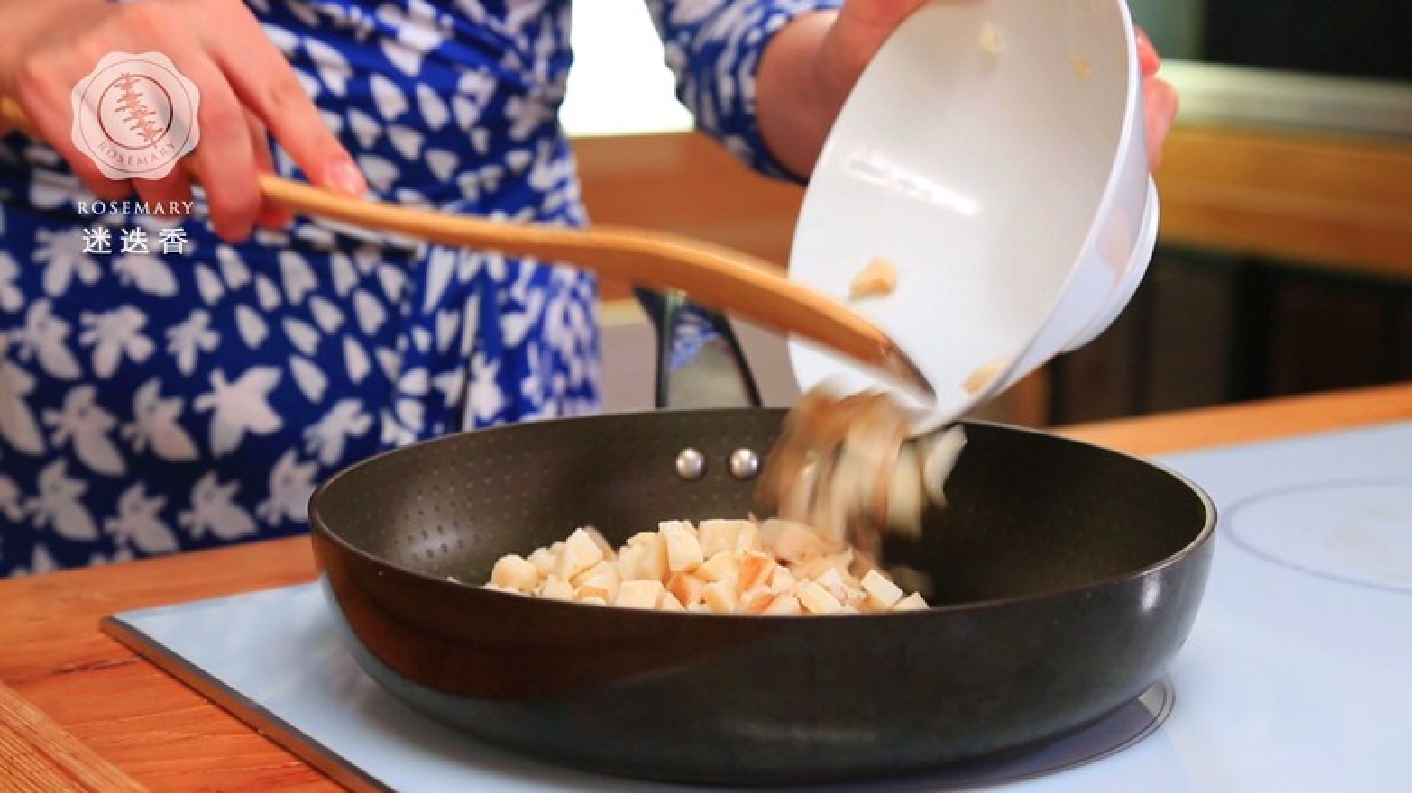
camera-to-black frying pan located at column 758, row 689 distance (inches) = 34.8
